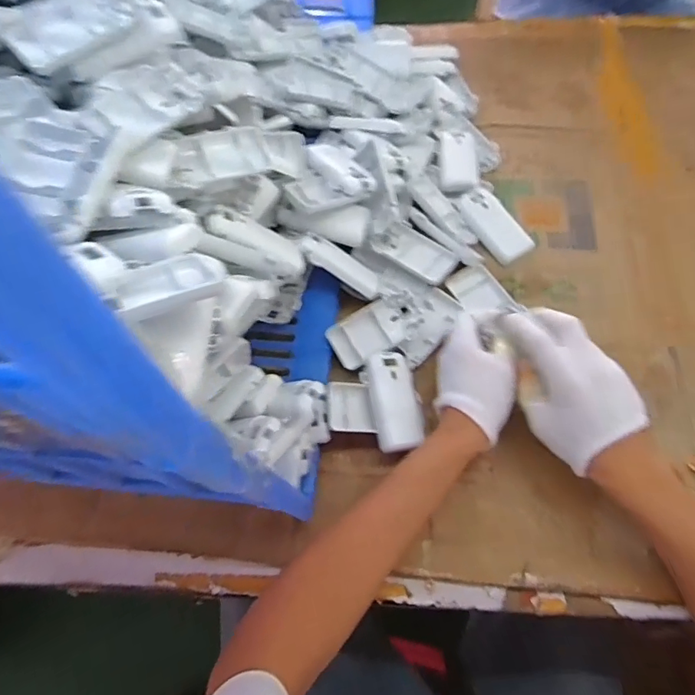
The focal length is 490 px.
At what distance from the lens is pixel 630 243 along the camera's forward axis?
20.91 inches

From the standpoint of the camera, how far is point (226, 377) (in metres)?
0.406

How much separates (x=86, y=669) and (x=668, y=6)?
2.119 m

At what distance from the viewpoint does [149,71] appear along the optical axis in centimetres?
39.7

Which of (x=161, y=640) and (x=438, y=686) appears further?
(x=161, y=640)

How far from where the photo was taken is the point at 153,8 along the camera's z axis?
0.389m

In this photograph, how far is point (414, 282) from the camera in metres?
0.527

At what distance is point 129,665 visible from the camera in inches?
57.46

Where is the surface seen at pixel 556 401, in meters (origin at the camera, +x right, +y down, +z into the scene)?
(0.168, 0.044, 0.399)

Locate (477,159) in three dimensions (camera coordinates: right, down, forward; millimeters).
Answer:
(152, -220, 579)

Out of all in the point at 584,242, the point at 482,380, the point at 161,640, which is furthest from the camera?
the point at 161,640

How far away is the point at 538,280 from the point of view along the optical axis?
54.6 cm

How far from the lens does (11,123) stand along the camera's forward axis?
0.344 metres

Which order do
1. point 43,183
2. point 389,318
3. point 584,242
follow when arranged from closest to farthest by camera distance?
point 43,183 → point 389,318 → point 584,242

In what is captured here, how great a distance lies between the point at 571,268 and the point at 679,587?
0.315 metres

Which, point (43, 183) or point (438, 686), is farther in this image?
point (438, 686)

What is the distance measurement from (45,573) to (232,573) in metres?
0.161

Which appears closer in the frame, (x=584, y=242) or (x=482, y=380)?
(x=482, y=380)

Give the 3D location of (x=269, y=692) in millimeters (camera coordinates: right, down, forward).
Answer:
(-48, 215, 308)

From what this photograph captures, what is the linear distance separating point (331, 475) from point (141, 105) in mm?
351

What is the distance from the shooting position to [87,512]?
451 mm

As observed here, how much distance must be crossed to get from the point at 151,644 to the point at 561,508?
61.00 inches

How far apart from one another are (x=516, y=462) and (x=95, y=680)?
1586mm
